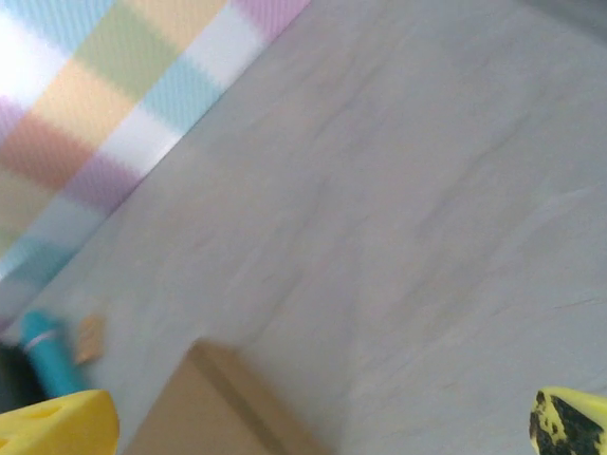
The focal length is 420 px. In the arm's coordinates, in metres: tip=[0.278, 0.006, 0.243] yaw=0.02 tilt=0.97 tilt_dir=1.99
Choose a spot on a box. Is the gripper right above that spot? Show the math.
Box: at (234, 437)
Where the gripper would land: (492, 421)
Offset right in the image ≈ -0.175 m
Offset up in the image ≈ -0.008 m
Image right, in the arm's axes = (cos(yaw), sin(yaw)) = (cos(0.02), sin(0.02)) = (1.000, 0.020)
Image up, in the arm's axes = (-sin(yaw), cos(yaw)) = (-0.020, 1.000)
Move = offset right × image right + offset up × image up = -0.175 × (1.000, 0.020) + (-0.008) × (-0.020, 1.000) = (-0.175, -0.011) m
New position = tip + move = (0.278, 0.006) + (-0.175, -0.011) = (0.103, -0.005) m
Distance to move = √((-0.175)² + (-0.011)²) = 0.175 m
Lined up (within 0.02 m)? 0.175 ≥ 0.02, so no
